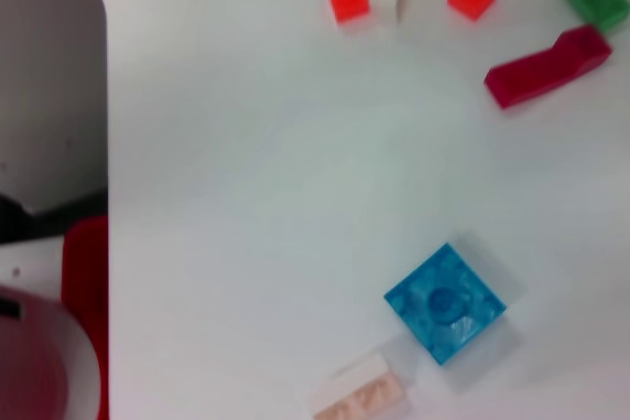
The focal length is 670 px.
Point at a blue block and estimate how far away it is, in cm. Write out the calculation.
Location: (442, 301)
Edges: (416, 269), (473, 337)
Size in pixels = √((473 − 416)² + (337 − 269)²) = 89 px
Actual size ≈ 3.0 cm
Depth = focal length × actual size ÷ size in pixels = 670 × 3.0 ÷ 89 = 22.6 cm
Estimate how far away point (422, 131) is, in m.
0.27
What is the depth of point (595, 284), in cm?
23.6
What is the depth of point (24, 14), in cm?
67.5
